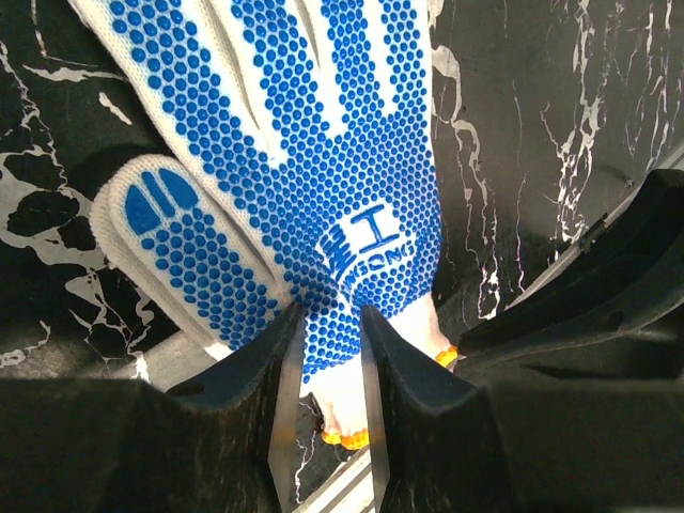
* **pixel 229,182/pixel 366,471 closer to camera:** pixel 229,182
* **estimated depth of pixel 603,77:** 293 mm
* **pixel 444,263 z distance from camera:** 235 mm
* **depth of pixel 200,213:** 126 mm
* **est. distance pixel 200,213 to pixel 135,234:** 20 mm
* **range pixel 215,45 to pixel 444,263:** 162 mm
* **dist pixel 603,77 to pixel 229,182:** 295 mm
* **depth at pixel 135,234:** 115 mm
